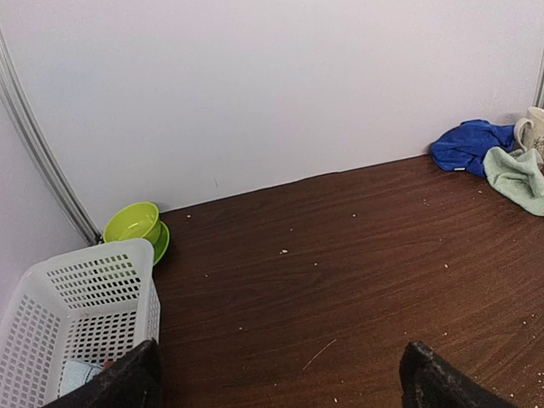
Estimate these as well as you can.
Between the surface at 527,239 and the surface at 118,107, the distance is 75.0 centimetres.
Along the viewing axis, the surface at 527,239 lies beyond the surface at 335,362 by 6.9 centimetres.
Ranking the surface at 338,145 and the surface at 118,107 by depth, the farther comes out as the surface at 338,145.
